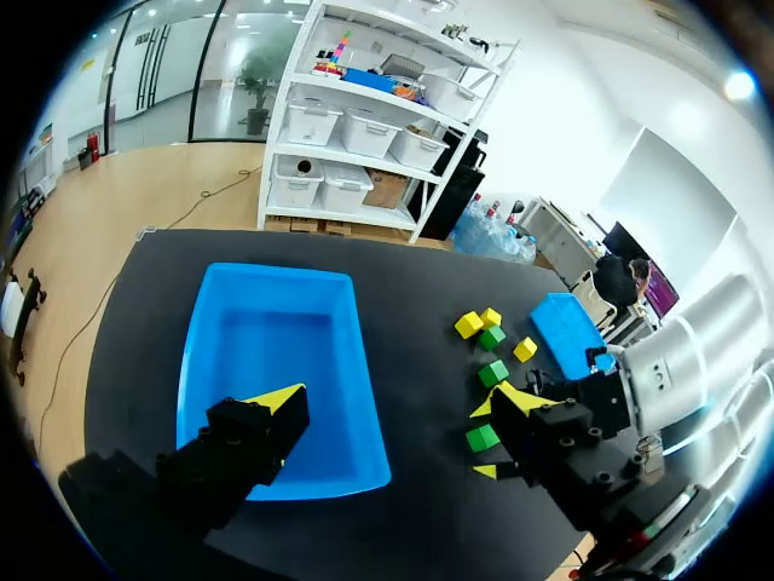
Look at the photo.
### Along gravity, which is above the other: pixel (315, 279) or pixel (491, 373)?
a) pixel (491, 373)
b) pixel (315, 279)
b)

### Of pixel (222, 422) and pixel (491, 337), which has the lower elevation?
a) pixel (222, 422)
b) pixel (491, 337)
b)

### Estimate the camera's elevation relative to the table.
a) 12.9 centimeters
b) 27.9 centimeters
b)

